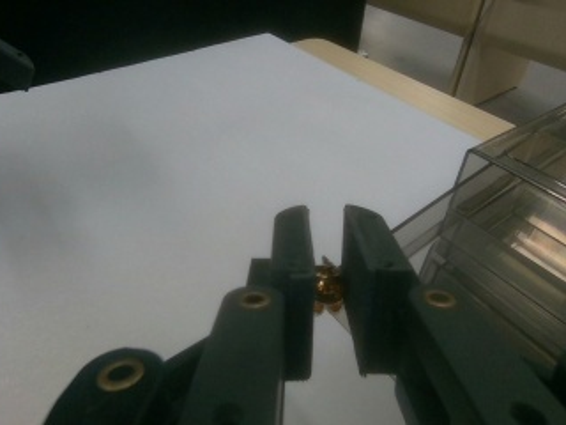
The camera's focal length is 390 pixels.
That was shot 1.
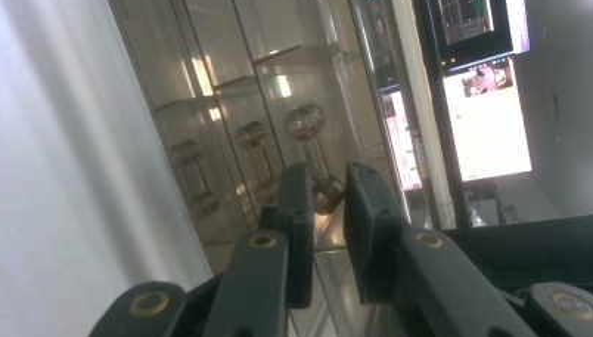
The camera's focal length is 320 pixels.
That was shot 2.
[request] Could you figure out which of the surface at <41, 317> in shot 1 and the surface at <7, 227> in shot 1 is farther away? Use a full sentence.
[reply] Of the surface at <41, 317> in shot 1 and the surface at <7, 227> in shot 1, the one farther from the camera is the surface at <7, 227> in shot 1.
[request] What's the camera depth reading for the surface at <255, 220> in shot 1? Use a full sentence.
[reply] Along the camera's viewing axis, the surface at <255, 220> in shot 1 is 11.1 inches out.
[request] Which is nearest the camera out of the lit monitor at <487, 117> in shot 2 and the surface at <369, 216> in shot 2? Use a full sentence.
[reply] Depth-wise, of the lit monitor at <487, 117> in shot 2 and the surface at <369, 216> in shot 2, the nearer is the surface at <369, 216> in shot 2.
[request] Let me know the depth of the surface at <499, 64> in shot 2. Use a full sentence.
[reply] The depth of the surface at <499, 64> in shot 2 is 51.4 inches.
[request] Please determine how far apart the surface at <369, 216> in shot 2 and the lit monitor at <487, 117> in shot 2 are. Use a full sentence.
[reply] The distance of the surface at <369, 216> in shot 2 from the lit monitor at <487, 117> in shot 2 is about 60.1 inches.
